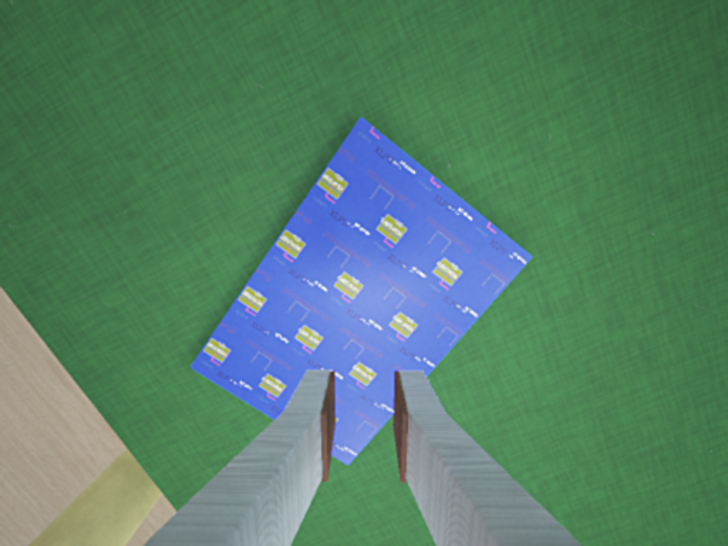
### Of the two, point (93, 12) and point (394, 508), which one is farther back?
Point (394, 508).

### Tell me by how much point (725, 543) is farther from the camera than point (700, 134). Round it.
About 0.08 m.

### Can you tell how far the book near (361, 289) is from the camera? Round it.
About 0.22 m.

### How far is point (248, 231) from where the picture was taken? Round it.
About 0.22 m.

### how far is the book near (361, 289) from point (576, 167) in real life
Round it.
About 0.18 m.

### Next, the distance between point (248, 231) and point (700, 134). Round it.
About 0.34 m.

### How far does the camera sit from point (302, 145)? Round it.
About 0.21 m.

